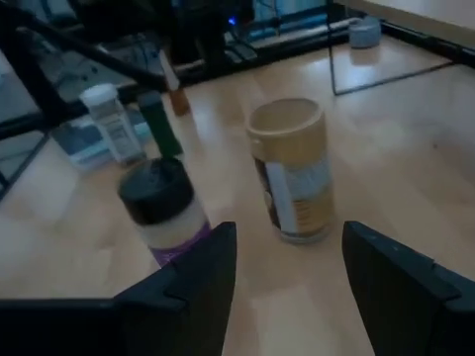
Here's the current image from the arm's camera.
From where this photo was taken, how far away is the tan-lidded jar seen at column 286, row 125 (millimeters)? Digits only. 232
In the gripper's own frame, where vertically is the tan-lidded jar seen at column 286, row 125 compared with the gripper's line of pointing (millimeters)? up 10
